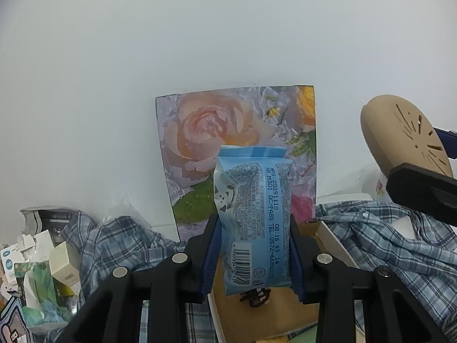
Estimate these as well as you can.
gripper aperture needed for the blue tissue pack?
around 3.4 cm

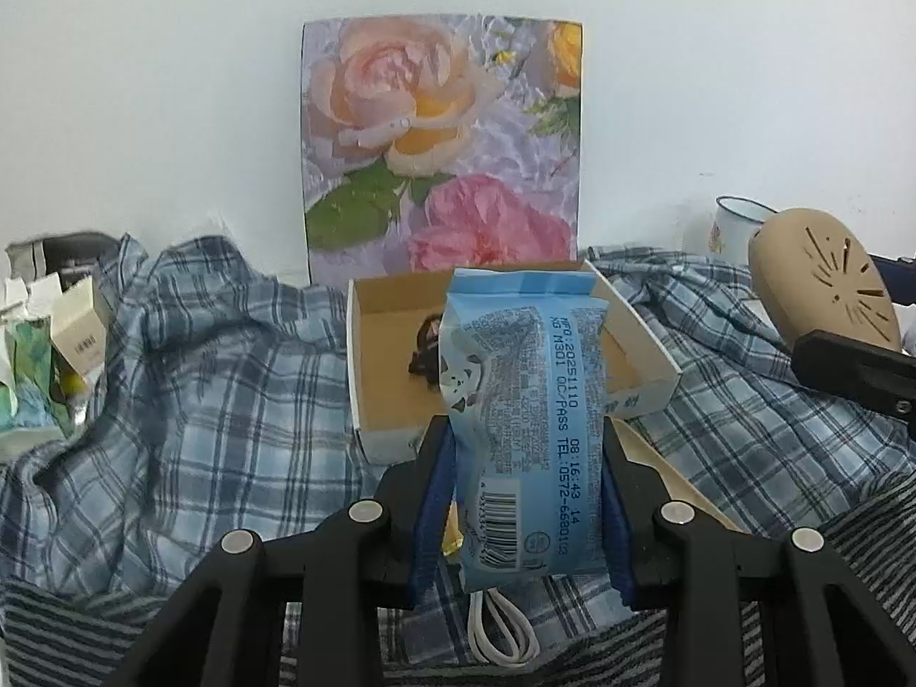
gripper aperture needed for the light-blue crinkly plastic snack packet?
around 3.4 cm

